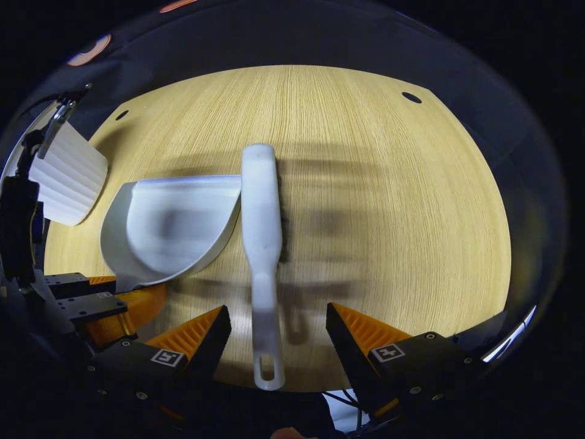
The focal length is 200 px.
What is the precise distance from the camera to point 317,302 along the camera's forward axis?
0.583 ft

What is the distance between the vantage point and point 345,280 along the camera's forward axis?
0.607 ft

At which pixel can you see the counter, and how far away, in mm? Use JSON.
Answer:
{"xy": [398, 213], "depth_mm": 207}

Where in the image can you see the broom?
[261,225]

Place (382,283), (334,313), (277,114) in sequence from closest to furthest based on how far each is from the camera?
(334,313)
(382,283)
(277,114)

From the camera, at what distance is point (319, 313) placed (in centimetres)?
17.4

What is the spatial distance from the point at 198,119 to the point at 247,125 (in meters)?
0.100

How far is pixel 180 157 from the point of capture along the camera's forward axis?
0.766ft

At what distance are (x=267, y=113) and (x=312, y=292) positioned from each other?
28.6 centimetres

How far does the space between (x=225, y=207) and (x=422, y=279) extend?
0.824 feet

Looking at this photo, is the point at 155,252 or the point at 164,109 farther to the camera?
the point at 164,109

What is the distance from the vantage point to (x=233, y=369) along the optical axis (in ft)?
0.483

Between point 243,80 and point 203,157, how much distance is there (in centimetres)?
25.9

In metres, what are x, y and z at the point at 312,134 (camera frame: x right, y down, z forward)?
(0.031, -0.133, 0.246)

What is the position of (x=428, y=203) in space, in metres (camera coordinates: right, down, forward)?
(0.181, -0.025, 0.211)

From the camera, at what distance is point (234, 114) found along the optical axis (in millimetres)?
262

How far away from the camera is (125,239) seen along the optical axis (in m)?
0.189

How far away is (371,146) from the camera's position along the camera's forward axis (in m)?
0.240
